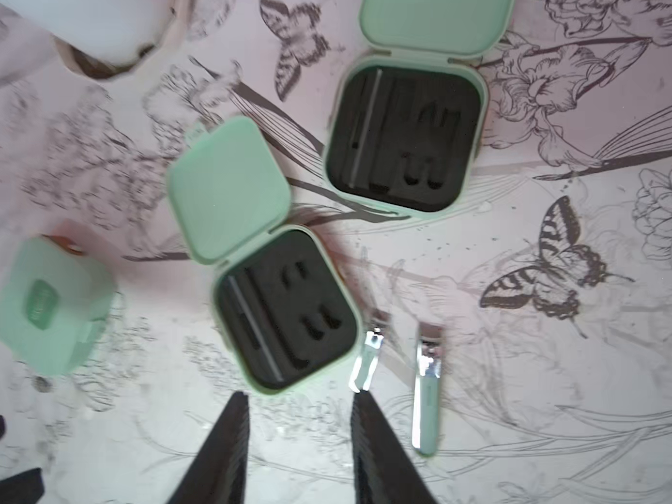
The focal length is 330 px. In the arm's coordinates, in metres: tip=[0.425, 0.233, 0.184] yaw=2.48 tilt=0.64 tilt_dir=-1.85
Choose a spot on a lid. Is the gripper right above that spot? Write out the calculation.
Lid: at (227, 184)
Going straight down, the gripper lands at: (358, 323)
Gap right in the picture ≈ -0.120 m
Gap up in the picture ≈ 0.110 m
Picture right, in the arm's axes = (cos(yaw), sin(yaw)) = (cos(2.48), sin(2.48)) = (-0.789, 0.614)
Picture up, in the arm's axes = (-sin(yaw), cos(yaw)) = (-0.614, -0.789)
Move = gap right × picture right + gap up × picture up = -0.120 × (-0.789, 0.614) + 0.110 × (-0.614, -0.789) = (0.027, -0.160) m
Goal = tip + move = (0.425, 0.233) + (0.027, -0.160) = (0.452, 0.073) m
Length of the move = √(0.027² + (-0.160)²) = 0.162 m
Lined up (within 0.02 m)? 0.162 ≥ 0.02, so no
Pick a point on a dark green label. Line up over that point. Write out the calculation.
Dark green label: at (43, 295)
Going straight down, the gripper lands at: (358, 323)
Gap right in the picture ≈ -0.304 m
Gap up in the picture ≈ 0.011 m
Picture right, in the arm's axes = (cos(yaw), sin(yaw)) = (cos(2.48), sin(2.48)) = (-0.789, 0.614)
Picture up, in the arm's axes = (-sin(yaw), cos(yaw)) = (-0.614, -0.789)
Move = gap right × picture right + gap up × picture up = -0.304 × (-0.789, 0.614) + 0.011 × (-0.614, -0.789) = (0.233, -0.195) m
Goal = tip + move = (0.425, 0.233) + (0.233, -0.195) = (0.658, 0.038) m
Length of the move = √(0.233² + (-0.195)²) = 0.304 m
Lined up already (within 0.02 m)? 0.304 ≥ 0.02, so no
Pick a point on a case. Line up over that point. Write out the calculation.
Case: at (285, 309)
Going straight down, the gripper lands at: (358, 323)
Gap right in the picture ≈ -0.059 m
Gap up in the picture ≈ 0.007 m
Picture right, in the arm's axes = (cos(yaw), sin(yaw)) = (cos(2.48), sin(2.48)) = (-0.789, 0.614)
Picture up, in the arm's axes = (-sin(yaw), cos(yaw)) = (-0.614, -0.789)
Move = gap right × picture right + gap up × picture up = -0.059 × (-0.789, 0.614) + 0.007 × (-0.614, -0.789) = (0.042, -0.042) m
Goal = tip + move = (0.425, 0.233) + (0.042, -0.042) = (0.467, 0.191) m
Length of the move = √(0.042² + (-0.042)²) = 0.059 m
Lined up already (within 0.02 m)? 0.059 ≥ 0.02, so no
